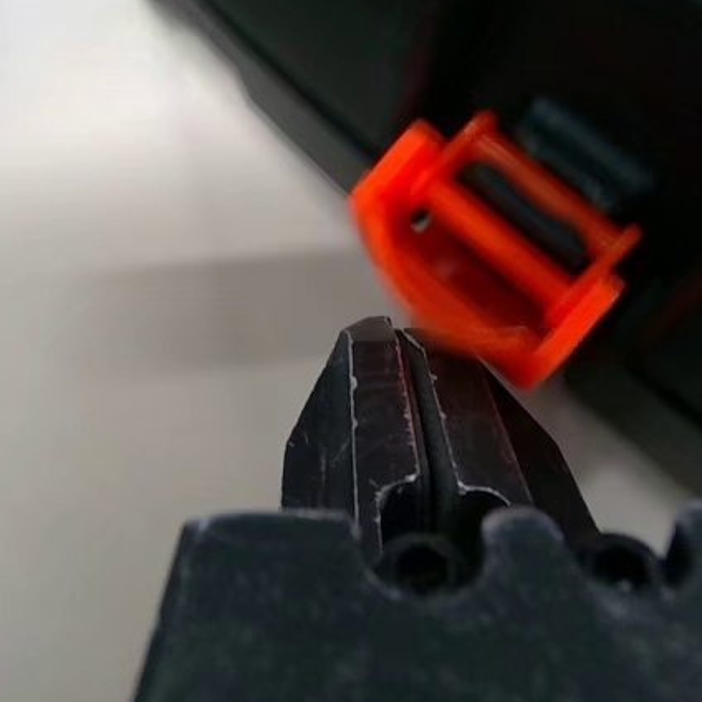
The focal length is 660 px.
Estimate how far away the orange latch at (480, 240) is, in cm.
7.8
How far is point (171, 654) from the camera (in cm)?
5.0
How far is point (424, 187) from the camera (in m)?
0.079
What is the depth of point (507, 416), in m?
0.075
